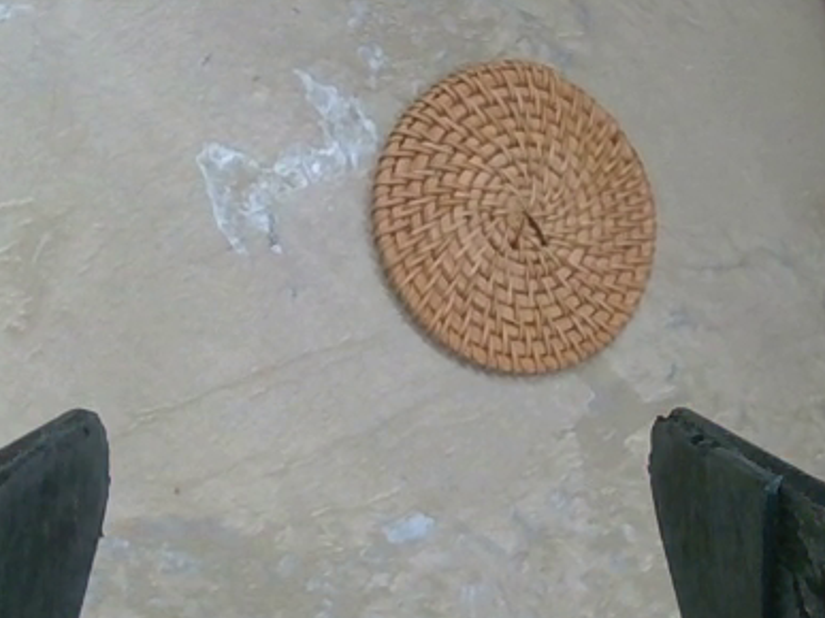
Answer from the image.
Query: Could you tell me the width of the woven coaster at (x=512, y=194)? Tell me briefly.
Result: Something like 9.9 cm.
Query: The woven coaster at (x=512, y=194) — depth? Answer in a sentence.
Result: It's 29.3 cm away.
